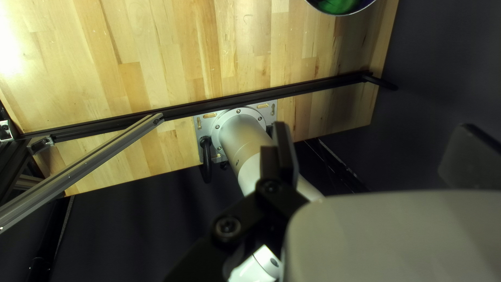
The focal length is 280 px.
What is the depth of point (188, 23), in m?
0.475
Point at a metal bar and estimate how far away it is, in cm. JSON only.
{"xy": [89, 128], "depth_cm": 49.8}
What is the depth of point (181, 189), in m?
0.863
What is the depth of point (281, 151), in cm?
11.6
